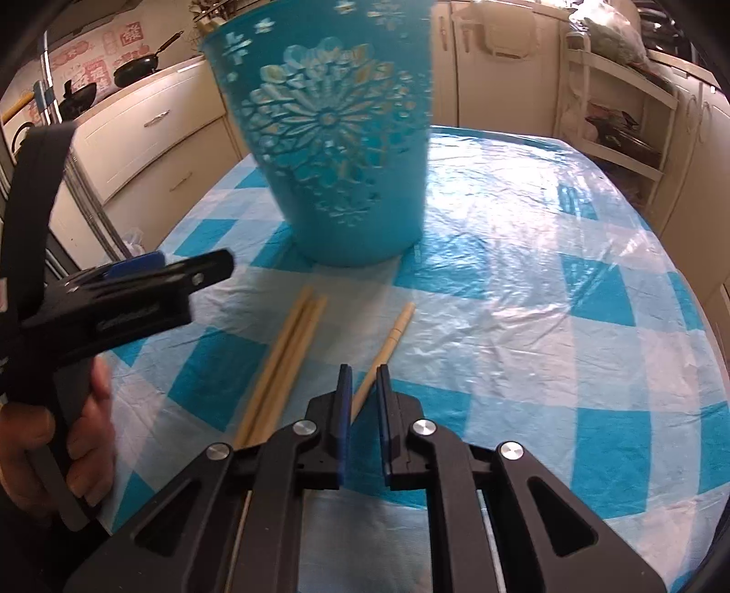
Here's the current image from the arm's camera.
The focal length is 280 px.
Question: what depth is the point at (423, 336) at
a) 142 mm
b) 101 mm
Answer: a)

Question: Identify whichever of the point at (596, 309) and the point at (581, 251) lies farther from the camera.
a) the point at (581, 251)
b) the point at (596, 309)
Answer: a)

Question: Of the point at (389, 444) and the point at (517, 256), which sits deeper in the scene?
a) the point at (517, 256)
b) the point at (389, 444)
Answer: a)

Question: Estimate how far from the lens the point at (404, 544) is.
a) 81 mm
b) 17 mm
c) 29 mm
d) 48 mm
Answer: a)

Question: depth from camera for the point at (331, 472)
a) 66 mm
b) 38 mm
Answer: a)

